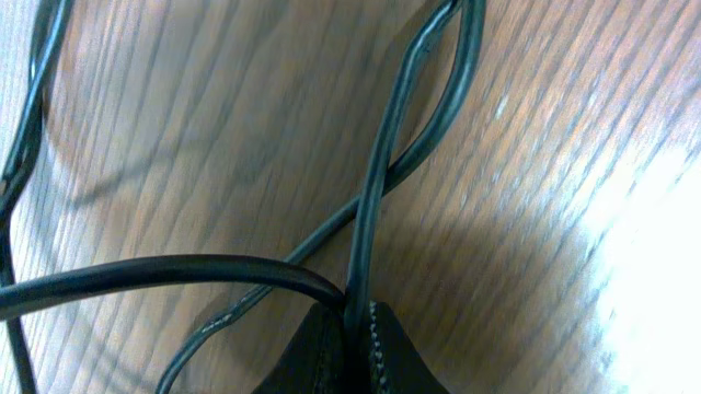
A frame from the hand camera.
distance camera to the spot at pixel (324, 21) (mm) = 99
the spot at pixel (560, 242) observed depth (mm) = 80
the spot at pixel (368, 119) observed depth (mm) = 96
